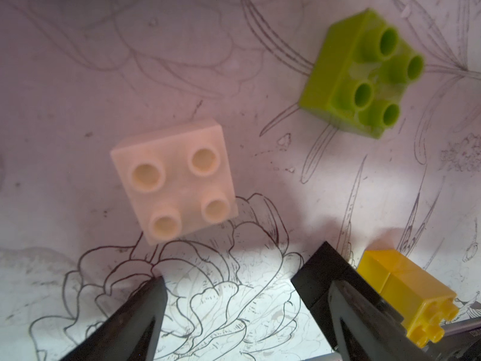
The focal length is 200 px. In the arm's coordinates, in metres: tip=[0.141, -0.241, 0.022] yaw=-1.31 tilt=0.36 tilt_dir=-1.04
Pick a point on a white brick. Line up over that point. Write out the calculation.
White brick: pixel (174, 182)
Where the gripper would land: (240, 267)
Error right in the image ≈ -0.026 m
Error up in the image ≈ 0.058 m
Image right, in the arm's axes = (cos(yaw), sin(yaw)) = (cos(-1.31), sin(-1.31)) = (0.258, -0.966)
Image up, in the arm's axes = (-sin(yaw), cos(yaw)) = (0.966, 0.258)
Move = error right × image right + error up × image up = -0.026 × (0.258, -0.966) + 0.058 × (0.966, 0.258) = (0.049, 0.040) m
Goal = tip + move = (0.141, -0.241) + (0.049, 0.040) = (0.190, -0.201) m
Length of the move = √(0.049² + 0.040²) = 0.063 m
Lined up before the move (within 0.02 m)? 0.063 ≥ 0.02, so no
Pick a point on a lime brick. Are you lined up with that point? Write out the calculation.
Lime brick: pixel (360, 72)
Where the gripper would land: (240, 267)
Error right in the image ≈ 0.038 m
Error up in the image ≈ 0.087 m
Image right, in the arm's axes = (cos(yaw), sin(yaw)) = (cos(-1.31), sin(-1.31)) = (0.258, -0.966)
Image up, in the arm's axes = (-sin(yaw), cos(yaw)) = (0.966, 0.258)
Move = error right × image right + error up × image up = 0.038 × (0.258, -0.966) + 0.087 × (0.966, 0.258) = (0.094, -0.014) m
Goal = tip + move = (0.141, -0.241) + (0.094, -0.014) = (0.235, -0.255) m
Length of the move = √(0.094² + (-0.014)²) = 0.095 m
Lined up (within 0.02 m)? 0.095 ≥ 0.02, so no
